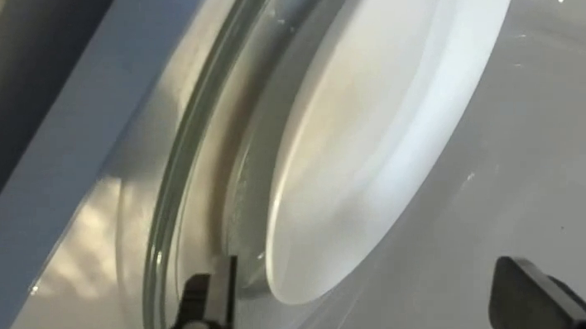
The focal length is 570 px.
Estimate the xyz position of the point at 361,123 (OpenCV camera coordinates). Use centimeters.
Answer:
(3.1, -1.9, 27.0)

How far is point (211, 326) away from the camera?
0.117 meters

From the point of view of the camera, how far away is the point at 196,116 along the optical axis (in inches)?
6.38

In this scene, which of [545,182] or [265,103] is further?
[545,182]

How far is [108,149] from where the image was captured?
148 mm

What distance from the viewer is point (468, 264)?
0.381m

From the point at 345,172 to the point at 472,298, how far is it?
0.521 feet

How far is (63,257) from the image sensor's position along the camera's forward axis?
14.9cm

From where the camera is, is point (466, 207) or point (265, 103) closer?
point (265, 103)

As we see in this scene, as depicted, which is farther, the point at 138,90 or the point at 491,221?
the point at 491,221

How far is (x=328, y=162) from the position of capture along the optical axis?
25.6 centimetres

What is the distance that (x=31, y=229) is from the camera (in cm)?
14.9

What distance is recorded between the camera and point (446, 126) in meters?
0.315

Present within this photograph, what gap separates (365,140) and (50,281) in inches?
6.74

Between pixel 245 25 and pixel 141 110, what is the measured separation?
0.039m

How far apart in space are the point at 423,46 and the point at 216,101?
0.464 feet

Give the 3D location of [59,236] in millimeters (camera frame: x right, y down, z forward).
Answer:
(-62, 19, 146)

